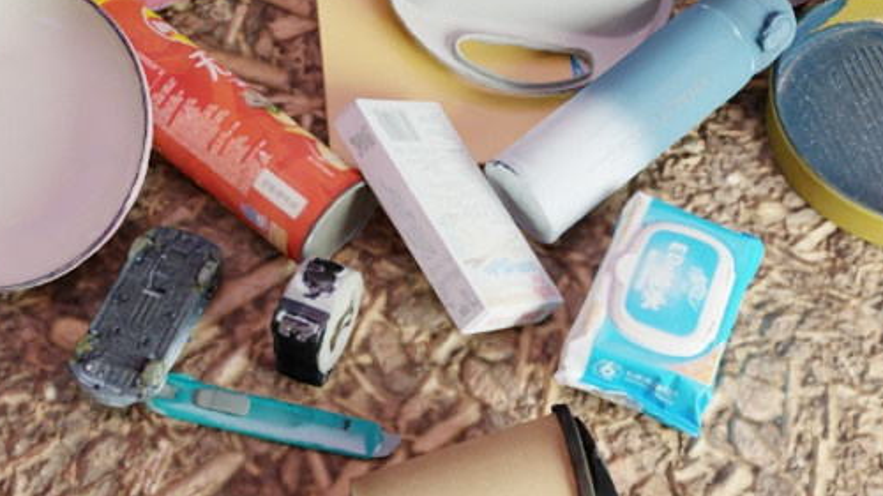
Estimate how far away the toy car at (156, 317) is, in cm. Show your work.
Endpoints: (192, 233), (100, 402)
Physical span ≈ 11.3 cm
Span in the image = √((192 − 100)² + (402 − 233)²) = 192 px
Focal length ≈ 1620 px
Distance from the camera = focal length × physical span / span in the image = 1620 × 11.3 / 192 = 95.3 cm
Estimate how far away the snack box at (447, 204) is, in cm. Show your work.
Endpoints: (373, 99), (519, 325)
Physical span ≈ 16.1 cm
Span in the image = √((519 − 373)² + (325 − 99)²) = 269 px
Distance from the camera = focal length × physical span / span in the image = 1620 × 16.1 / 269 = 97.0 cm
